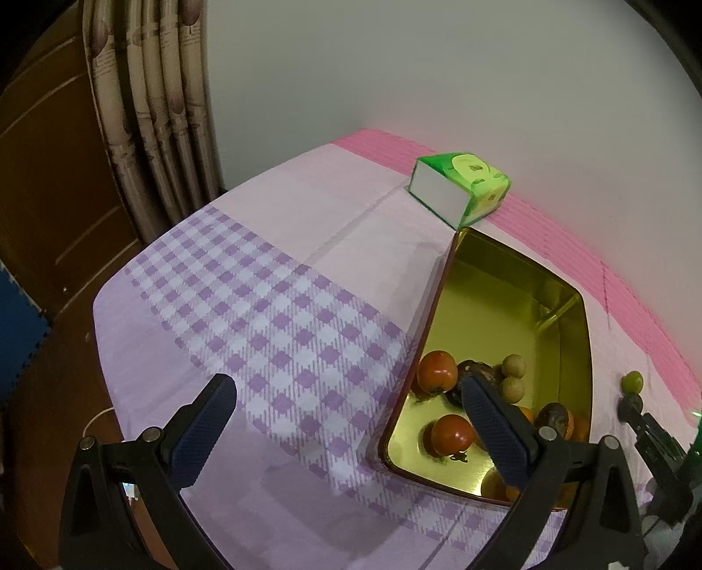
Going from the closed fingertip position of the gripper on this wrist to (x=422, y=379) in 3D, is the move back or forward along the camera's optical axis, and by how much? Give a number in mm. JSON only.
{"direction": "forward", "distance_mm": 55}

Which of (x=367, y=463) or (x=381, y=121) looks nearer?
(x=367, y=463)

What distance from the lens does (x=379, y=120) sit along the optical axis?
0.48m

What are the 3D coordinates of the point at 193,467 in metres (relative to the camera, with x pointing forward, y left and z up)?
(0.063, 0.050, -0.055)

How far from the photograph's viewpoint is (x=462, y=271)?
27.7 cm

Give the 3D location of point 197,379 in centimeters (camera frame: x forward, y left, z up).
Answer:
(18.0, 11.8, -6.4)

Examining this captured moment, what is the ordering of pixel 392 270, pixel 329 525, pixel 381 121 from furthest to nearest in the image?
1. pixel 381 121
2. pixel 392 270
3. pixel 329 525

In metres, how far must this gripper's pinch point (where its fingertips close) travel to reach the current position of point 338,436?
0.08

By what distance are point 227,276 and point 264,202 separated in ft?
0.39

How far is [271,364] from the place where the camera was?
19.7 cm

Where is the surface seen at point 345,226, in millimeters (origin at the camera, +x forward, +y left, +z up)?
(296, 5, 79)

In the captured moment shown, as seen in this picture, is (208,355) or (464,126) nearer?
(208,355)

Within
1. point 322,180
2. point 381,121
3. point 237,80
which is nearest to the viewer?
point 322,180

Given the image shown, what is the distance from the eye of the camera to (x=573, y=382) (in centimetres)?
18.6

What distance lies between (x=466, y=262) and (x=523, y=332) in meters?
0.10

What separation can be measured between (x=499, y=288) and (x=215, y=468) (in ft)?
1.04

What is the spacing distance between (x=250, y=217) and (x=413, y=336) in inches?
8.73

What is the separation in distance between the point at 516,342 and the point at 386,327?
139mm

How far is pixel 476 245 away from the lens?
0.26m

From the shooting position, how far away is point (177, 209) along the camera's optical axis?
872mm

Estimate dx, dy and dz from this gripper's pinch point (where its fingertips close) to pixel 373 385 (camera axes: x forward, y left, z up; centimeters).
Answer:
(6.7, -1.8, -3.2)

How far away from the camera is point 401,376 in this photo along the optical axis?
203 millimetres

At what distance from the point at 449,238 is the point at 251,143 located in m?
0.75

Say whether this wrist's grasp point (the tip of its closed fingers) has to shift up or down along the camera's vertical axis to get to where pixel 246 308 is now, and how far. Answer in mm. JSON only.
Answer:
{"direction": "up", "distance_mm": 25}

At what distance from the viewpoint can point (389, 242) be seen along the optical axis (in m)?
0.29

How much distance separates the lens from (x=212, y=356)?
0.19 m

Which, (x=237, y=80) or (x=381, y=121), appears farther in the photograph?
(x=237, y=80)
